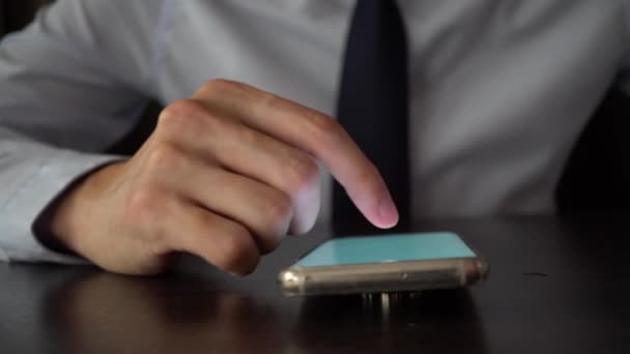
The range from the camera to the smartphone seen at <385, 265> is 0.345 m.
